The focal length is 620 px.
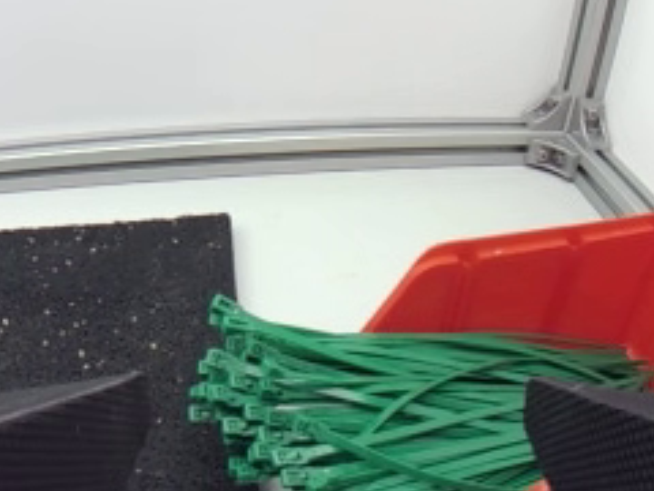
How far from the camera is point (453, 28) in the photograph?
0.579 metres

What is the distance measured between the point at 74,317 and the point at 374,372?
23.2 centimetres

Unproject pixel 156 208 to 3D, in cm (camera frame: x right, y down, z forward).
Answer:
(-15.3, -3.2, 54.1)

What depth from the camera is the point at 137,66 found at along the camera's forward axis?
550mm

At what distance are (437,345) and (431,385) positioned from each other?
1.77 inches

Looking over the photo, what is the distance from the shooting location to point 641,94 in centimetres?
53.5

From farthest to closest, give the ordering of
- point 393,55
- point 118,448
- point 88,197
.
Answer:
point 393,55 > point 88,197 > point 118,448

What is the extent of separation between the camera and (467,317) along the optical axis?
1.120ft

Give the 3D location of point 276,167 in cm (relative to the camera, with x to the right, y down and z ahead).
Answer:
(-4.9, -7.5, 59.5)

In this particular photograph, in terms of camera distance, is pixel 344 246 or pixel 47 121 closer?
pixel 344 246

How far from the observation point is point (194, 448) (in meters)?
0.338

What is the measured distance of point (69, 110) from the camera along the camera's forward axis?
0.563 m

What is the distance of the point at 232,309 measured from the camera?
11.24 inches

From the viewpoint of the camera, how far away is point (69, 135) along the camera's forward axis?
57.0 cm

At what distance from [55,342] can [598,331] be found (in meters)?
0.368

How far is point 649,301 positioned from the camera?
0.382 metres

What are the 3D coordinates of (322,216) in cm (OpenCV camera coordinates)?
(-0.4, -2.5, 54.3)

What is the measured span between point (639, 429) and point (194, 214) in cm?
48.9

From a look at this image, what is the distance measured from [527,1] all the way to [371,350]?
0.434 metres

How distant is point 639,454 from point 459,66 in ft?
1.889

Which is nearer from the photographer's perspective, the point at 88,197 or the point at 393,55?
the point at 88,197

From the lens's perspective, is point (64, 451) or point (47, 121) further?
point (47, 121)

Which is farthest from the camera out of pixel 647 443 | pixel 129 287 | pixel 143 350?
pixel 129 287
